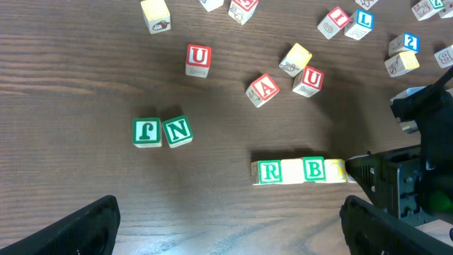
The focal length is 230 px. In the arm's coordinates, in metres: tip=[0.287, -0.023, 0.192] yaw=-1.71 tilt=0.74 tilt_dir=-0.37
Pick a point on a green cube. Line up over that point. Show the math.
Green cube: pixel (146, 131)
Going straight down, the gripper lands at: (193, 195)
Offset right in the picture ≈ -0.058 m
Offset up in the picture ≈ 0.071 m
Picture right, in the arm's axes = (cos(yaw), sin(yaw)) = (cos(-1.71), sin(-1.71)) = (-0.139, -0.990)
Picture up, in the arm's axes = (-sin(yaw), cos(yaw)) = (0.990, -0.139)
Move = offset right × picture right + offset up × picture up = -0.058 × (-0.139, -0.990) + 0.071 × (0.990, -0.139) = (0.078, 0.048) m
Target = tip + move = (0.287, -0.023) + (0.078, 0.048) = (0.365, 0.025) m
Distance to move = √(0.078² + 0.048²) = 0.092 m
Lined up to begin with (within 0.02 m)? 0.092 ≥ 0.02, so no
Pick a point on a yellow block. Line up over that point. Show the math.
Yellow block: pixel (299, 55)
Going straight down, the gripper lands at: (193, 195)
Offset right in the picture ≈ 0.135 m
Offset up in the picture ≈ 0.191 m
Picture right, in the arm's axes = (cos(yaw), sin(yaw)) = (cos(-1.71), sin(-1.71)) = (-0.139, -0.990)
Picture up, in the arm's axes = (-sin(yaw), cos(yaw)) = (0.990, -0.139)
Move = offset right × picture right + offset up × picture up = 0.135 × (-0.139, -0.990) + 0.191 × (0.990, -0.139) = (0.170, -0.160) m
Target = tip + move = (0.287, -0.023) + (0.170, -0.160) = (0.457, -0.183) m
Distance to move = √(0.170² + (-0.160)²) = 0.233 m
Lined up to begin with (within 0.02 m)? 0.233 ≥ 0.02, so no
